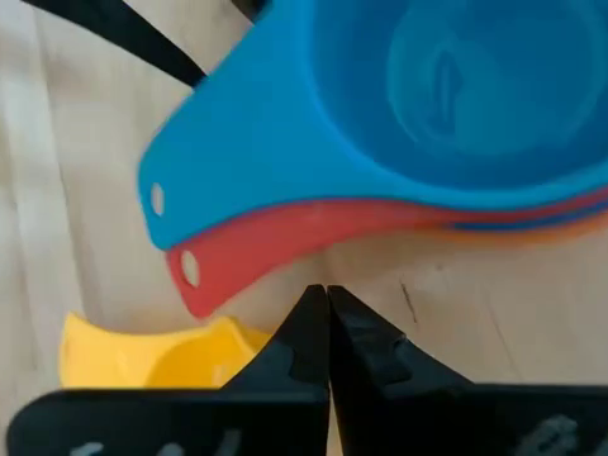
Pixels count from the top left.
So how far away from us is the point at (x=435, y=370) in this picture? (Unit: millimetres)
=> 63 mm
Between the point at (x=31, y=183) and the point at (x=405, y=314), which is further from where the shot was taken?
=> the point at (x=31, y=183)
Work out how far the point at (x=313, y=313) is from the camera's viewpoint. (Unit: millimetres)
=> 87 mm
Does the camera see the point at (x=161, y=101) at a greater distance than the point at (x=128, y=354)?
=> yes
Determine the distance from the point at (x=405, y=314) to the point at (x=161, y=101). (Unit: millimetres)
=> 149 mm
